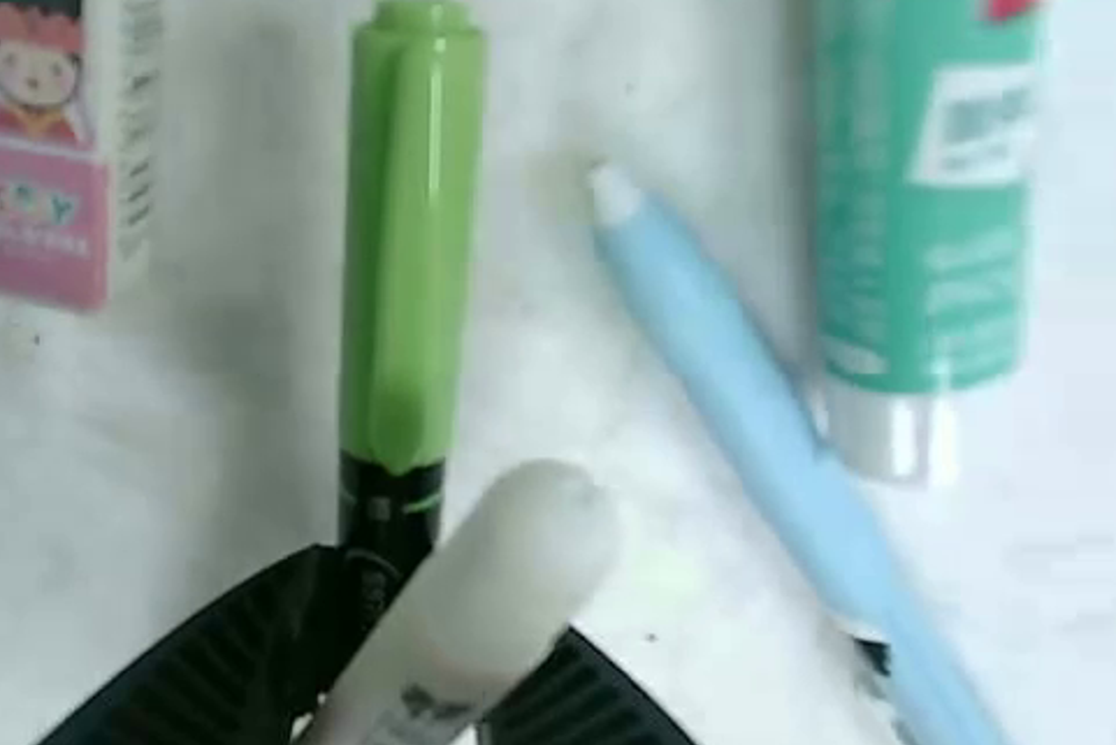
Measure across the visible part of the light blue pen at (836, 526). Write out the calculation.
Physical size: about 1.1 cm
Edges: (791, 555), (866, 508)
Size in the image = sqrt((866 - 791)^2 + (555 - 508)^2) = 89 px
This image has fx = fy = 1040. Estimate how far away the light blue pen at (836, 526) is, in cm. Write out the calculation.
Distance = focal length * physical size / size in the image = 1040 * 1.1 / 89 = 12.9 cm
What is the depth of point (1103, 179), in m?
0.12
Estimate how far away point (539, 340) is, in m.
0.13
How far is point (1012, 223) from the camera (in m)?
0.11
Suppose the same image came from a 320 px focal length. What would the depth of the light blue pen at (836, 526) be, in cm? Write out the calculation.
Distance = focal length * physical size / size in the image = 320 * 1.1 / 89 = 4.0 cm
